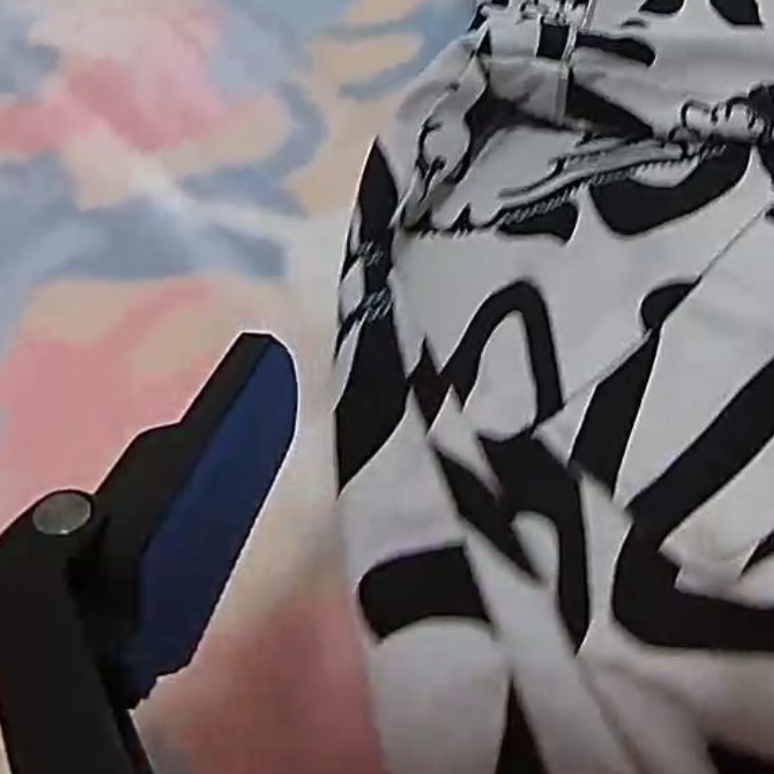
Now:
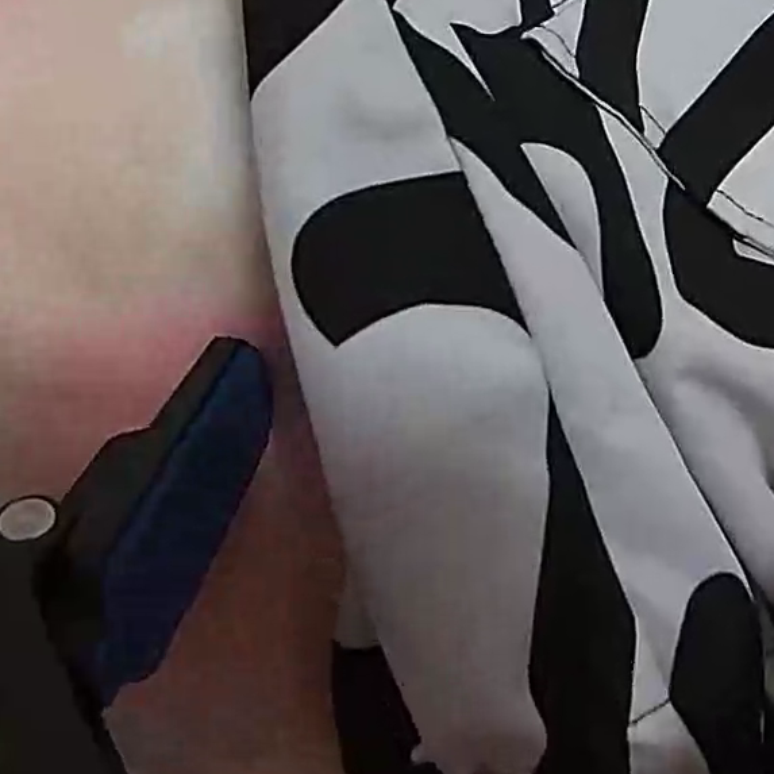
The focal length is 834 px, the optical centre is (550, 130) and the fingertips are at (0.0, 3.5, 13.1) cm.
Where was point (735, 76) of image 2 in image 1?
[708, 439]
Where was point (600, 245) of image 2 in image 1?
[557, 584]
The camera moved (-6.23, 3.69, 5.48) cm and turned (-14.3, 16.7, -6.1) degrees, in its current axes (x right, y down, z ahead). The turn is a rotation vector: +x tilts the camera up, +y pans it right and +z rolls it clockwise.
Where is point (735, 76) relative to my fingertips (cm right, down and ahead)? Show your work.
Same point in image 1: (708, 439)
Lens distortion: large, but it has little effect on this depth
With the camera's turn undone = (708, 439) rotated by (14.3, -16.7, 6.1) degrees = (439, 217)
Shift in x = 439 − 735 = -296 px
Pixels from centre = 439 − 550 = -111 px
Depth = (focal length × move right − pixels from centre × move ahead) / shift = (834 × (-6.23) − (-111) × 5.48) / (-296) = (-5195.82 − (-608.28)) / (-296) = -4587.54 / (-296) = 15.5 cm
Right of the camera = (x − centre x) × depth / focal length = (735 − 550) × 15.5 / 834 = 3.4 cm
Down from the camera = (y − centre y) × depth / focal length = (76 − 130) × 15.5 / 834 = -1.0 cm
From the fingertips = (right, down, depth) − fingertips = (3.4, -1.0, 15.5) − (0.0, 3.5, 13.1) = (3.4, -4.5, 2.4) cm
Would closing now pinch that exact spot? no
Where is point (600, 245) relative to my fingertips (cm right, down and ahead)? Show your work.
Same point in image 1: (557, 584)
Lens distortion: large, but it has little effect on this depth
With the camera's turn undone = (557, 584) rotated by (14.3, -16.7, 6.1) degrees = (282, 341)
Shift in x = 282 − 600 = -318 px
Pixels from centre = 282 − 550 = -268 px
Depth = (focal length × move right − pixels from centre × move ahead) / shift = (834 × (-6.23) − (-268) × 5.48) / (-318) = (-5195.82 − (-1468.64)) / (-318) = -3727.18 / (-318) = 11.7 cm
Right of the camera = (x − centre x) × depth / focal length = (600 − 550) × 11.7 / 834 = 0.7 cm
Down from the camera = (y − centre y) × depth / focal length = (245 − 130) × 11.7 / 834 = 1.6 cm
From the fingertips = (right, down, depth) − fingertips = (0.7, 1.6, 11.7) − (0.0, 3.5, 13.1) = (0.7, -1.9, -1.4) cm
Would closing now pinch that exact spot? no
